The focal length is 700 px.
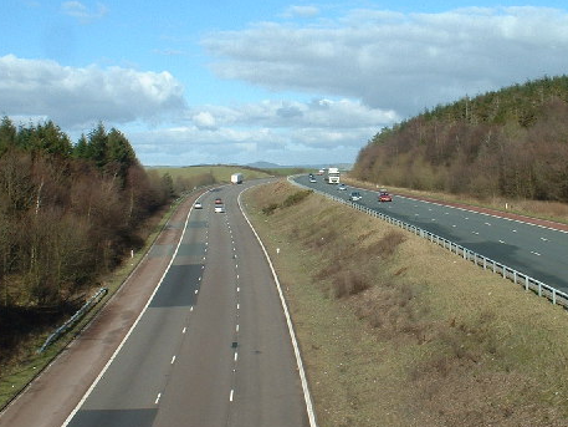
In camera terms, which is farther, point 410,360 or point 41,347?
point 41,347

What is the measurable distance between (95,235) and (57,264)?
11.6 m

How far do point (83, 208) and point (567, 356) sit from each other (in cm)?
4793

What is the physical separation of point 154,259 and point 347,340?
35.6m

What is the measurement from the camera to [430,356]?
91.9 ft

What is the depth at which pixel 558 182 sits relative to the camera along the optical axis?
7555 centimetres

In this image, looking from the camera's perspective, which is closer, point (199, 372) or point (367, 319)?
point (199, 372)

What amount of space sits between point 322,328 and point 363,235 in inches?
877

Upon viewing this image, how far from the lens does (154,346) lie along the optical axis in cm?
3513

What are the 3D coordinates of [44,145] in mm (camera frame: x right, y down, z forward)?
(-22655, -6451, 66851)

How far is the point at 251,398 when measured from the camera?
26421 millimetres

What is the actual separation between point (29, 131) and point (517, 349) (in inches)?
2496

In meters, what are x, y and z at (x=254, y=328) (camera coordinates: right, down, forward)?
(-1.61, 6.18, 37.93)

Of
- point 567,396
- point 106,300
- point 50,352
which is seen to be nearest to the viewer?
point 567,396

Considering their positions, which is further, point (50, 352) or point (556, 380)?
point (50, 352)

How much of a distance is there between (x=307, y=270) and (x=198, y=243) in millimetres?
23390

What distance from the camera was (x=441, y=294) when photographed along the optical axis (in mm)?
34853

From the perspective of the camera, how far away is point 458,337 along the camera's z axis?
2841 centimetres

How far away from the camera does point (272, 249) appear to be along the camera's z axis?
68406 millimetres

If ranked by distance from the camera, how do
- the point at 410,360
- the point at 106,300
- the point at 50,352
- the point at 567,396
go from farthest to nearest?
1. the point at 106,300
2. the point at 50,352
3. the point at 410,360
4. the point at 567,396

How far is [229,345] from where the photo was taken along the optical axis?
34582 mm

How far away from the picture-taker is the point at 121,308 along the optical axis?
45.4 meters

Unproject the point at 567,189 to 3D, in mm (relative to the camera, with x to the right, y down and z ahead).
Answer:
(30491, -2533, 74847)
